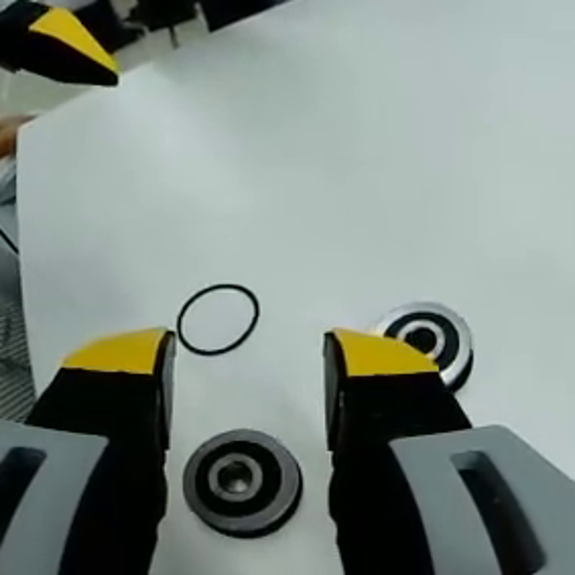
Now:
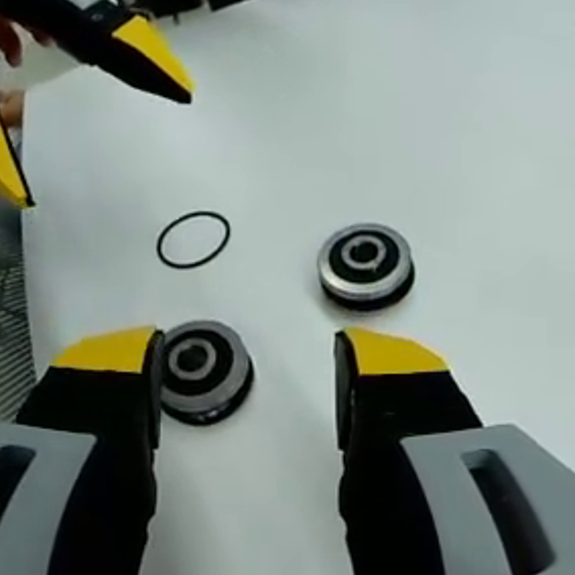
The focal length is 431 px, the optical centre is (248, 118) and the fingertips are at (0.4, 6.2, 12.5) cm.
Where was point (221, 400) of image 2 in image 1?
[267, 520]
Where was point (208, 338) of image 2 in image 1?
[250, 452]
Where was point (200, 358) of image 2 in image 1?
[244, 481]
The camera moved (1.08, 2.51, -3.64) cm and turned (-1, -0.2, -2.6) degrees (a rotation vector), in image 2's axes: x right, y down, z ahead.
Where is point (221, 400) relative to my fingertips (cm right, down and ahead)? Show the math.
Match in image 1: (267, 520)
Lens distortion: too large to triangulate
Depth: about 13.2 cm
Right of the camera: about -1.0 cm
Down from the camera: about 10.2 cm
From the fingertips = (right, down, depth) - fingertips = (-1.0, 10.2, 13.2) - (0.4, 6.2, 12.5) = (-1.4, 4.0, 0.7) cm
Is that point where the fingertips would close? no
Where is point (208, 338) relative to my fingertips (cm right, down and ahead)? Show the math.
Match in image 1: (250, 452)
Lens distortion: too large to triangulate
Depth: about 15.6 cm
Right of the camera: about -1.6 cm
Down from the camera: about 8.8 cm
From the fingertips = (right, down, depth) - fingertips = (-1.6, 8.8, 15.6) - (0.4, 6.2, 12.5) = (-2.0, 2.6, 3.1) cm
Is that point where the fingertips would close? no
